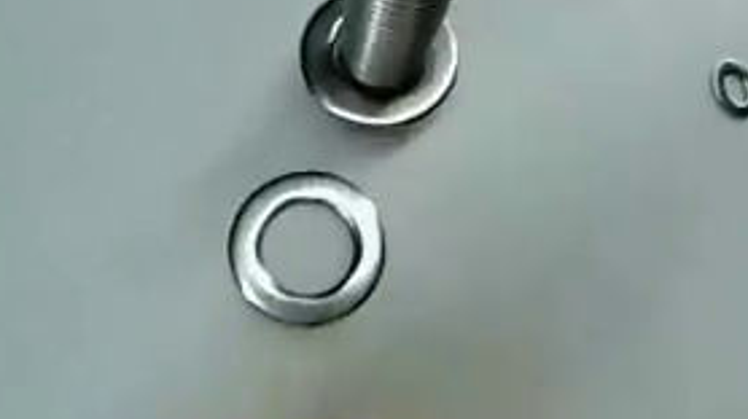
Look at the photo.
Q: Could you tell me the width of the washer at [305, 186] (centimeters)? Format: JSON
A: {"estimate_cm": 4}
